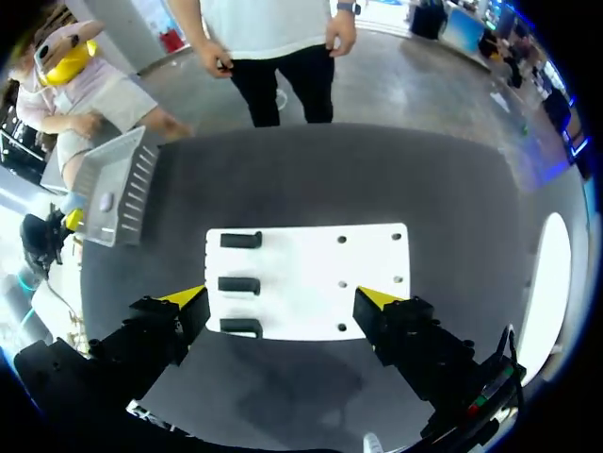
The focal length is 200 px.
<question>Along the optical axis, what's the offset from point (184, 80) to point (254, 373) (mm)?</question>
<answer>Something like -1353 mm.</answer>
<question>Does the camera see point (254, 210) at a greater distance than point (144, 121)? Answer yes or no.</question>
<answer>No.</answer>
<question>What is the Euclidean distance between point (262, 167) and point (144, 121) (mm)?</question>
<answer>Roughly 743 mm in a straight line.</answer>
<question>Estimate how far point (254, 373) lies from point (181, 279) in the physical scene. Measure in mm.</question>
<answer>About 188 mm.</answer>
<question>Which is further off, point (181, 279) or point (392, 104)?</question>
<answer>Point (392, 104), by depth.</answer>
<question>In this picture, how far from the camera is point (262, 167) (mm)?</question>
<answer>Roughly 308 mm.</answer>
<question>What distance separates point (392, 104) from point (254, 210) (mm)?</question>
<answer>Roughly 1386 mm.</answer>
